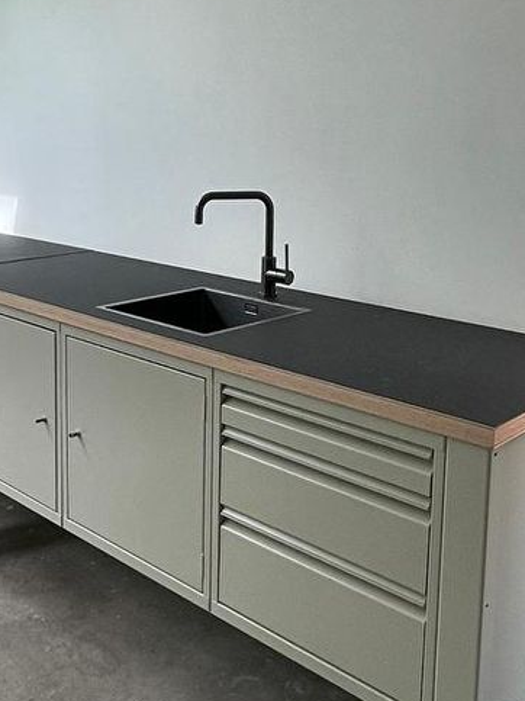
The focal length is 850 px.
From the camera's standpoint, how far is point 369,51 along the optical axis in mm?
2543

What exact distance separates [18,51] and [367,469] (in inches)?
112

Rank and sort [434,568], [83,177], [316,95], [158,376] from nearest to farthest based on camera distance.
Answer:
[434,568], [158,376], [316,95], [83,177]

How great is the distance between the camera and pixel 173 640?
2655 millimetres

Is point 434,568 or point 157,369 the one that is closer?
point 434,568

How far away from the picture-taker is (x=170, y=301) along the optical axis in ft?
9.14

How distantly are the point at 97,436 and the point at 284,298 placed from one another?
74 centimetres

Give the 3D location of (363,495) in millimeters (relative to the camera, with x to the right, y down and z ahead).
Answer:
(205, 294, 1879)

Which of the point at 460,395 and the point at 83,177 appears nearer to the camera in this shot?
the point at 460,395

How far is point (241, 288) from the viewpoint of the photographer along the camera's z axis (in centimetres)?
292

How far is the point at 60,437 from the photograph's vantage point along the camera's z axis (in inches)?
102

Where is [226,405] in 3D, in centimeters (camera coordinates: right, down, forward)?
(-9, 13, 210)

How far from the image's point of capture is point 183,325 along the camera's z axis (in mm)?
2914

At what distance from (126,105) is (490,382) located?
203cm

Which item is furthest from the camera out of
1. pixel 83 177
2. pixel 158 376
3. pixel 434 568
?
pixel 83 177

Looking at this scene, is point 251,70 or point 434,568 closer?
point 434,568

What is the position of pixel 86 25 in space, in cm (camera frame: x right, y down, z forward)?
(-74, -136, 340)

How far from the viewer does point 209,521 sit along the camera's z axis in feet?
7.23

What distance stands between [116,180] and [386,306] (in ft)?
4.50

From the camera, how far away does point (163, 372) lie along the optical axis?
7.29ft

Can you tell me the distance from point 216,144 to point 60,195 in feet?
3.29

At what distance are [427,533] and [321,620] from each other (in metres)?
0.39

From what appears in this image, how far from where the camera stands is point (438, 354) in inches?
83.8
